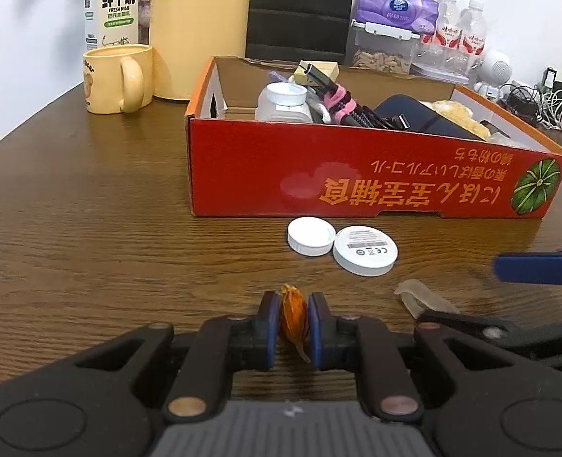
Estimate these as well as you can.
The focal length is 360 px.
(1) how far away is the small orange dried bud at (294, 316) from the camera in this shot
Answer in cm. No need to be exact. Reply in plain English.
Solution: Seen from the camera, the small orange dried bud at (294, 316) lies at a depth of 15 centimetres.
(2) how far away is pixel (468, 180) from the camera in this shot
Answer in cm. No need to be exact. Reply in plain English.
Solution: Seen from the camera, pixel (468, 180) lies at a depth of 25 centimetres.
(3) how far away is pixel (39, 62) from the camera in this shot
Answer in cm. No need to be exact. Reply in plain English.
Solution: Seen from the camera, pixel (39, 62) lies at a depth of 61 centimetres.
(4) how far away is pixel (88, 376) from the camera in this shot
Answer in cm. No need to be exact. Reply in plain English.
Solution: Seen from the camera, pixel (88, 376) lies at a depth of 6 centimetres.
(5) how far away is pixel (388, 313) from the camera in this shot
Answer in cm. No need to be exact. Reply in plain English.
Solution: Seen from the camera, pixel (388, 313) lies at a depth of 19 centimetres.
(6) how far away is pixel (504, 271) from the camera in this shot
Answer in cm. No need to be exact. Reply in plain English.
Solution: Seen from the camera, pixel (504, 271) lies at a depth of 19 centimetres.
